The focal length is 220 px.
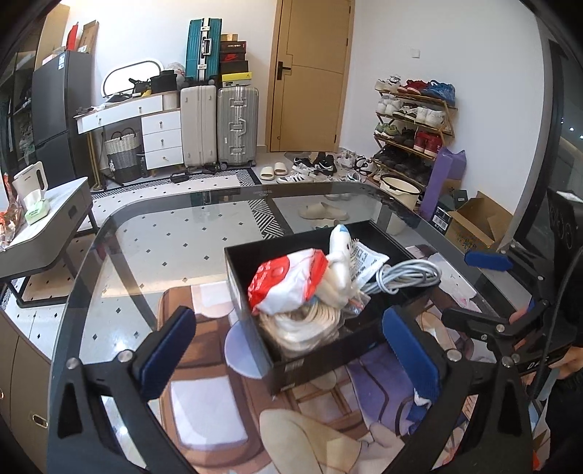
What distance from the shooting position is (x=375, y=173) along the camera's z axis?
1.810 metres

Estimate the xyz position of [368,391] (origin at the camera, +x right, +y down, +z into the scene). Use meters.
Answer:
(0.071, 0.135, 0.161)

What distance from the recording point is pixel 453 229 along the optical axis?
3.686 feet

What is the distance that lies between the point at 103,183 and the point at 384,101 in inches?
102.88

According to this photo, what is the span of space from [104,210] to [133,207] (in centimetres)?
127.7

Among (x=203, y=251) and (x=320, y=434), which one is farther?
(x=203, y=251)

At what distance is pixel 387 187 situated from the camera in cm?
105.2

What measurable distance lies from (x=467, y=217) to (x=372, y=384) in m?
1.403

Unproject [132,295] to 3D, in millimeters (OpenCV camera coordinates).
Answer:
(-200, 67, 226)

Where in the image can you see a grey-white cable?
(404,277)

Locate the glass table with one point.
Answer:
[175,237]

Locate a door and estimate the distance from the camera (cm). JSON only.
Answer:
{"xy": [309, 77], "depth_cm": 195.6}

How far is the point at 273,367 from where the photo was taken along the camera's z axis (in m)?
0.114

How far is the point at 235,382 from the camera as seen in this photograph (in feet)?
0.534

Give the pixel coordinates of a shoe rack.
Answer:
[411, 124]

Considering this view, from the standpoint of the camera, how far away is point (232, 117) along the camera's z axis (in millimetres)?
1578

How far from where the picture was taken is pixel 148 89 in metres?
1.220

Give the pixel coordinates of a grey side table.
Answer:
[40, 233]

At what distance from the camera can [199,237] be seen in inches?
13.28

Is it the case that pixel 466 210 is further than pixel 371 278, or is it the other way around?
pixel 466 210

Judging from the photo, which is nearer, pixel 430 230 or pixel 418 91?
pixel 430 230

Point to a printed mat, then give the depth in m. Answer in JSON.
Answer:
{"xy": [204, 401], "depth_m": 0.143}

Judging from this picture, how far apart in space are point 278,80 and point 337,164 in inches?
43.89
